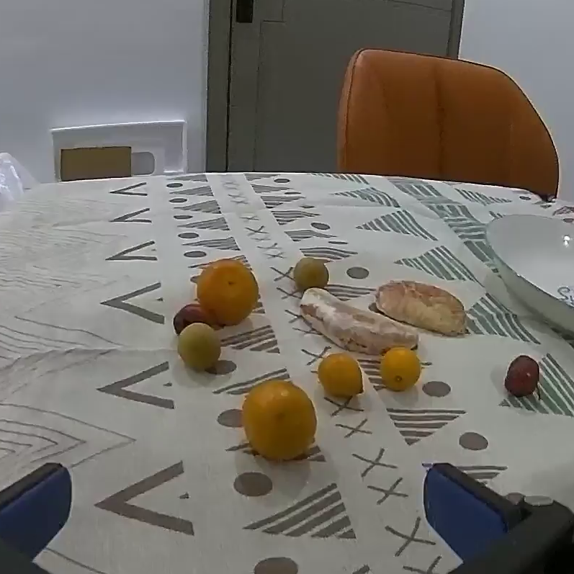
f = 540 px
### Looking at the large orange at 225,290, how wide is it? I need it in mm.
43 mm

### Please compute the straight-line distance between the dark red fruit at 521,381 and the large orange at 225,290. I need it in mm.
198 mm

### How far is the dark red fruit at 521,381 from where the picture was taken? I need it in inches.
11.9 in

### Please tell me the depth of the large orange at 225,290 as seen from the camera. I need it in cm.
34.7 cm

